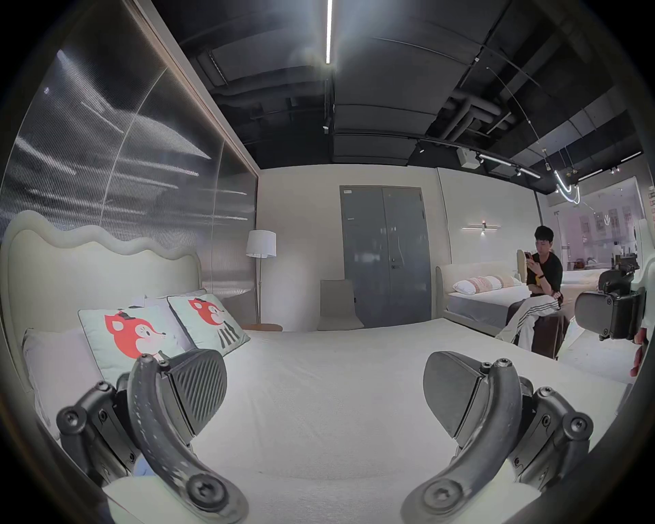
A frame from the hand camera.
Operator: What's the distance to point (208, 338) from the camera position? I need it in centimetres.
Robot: 80.5 cm.
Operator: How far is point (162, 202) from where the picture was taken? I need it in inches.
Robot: 39.3 in.
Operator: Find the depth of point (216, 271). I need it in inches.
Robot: 70.7 in.
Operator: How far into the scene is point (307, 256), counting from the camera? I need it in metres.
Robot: 2.924 m.
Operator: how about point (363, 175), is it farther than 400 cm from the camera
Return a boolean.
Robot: False
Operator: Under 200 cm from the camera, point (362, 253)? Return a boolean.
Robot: False
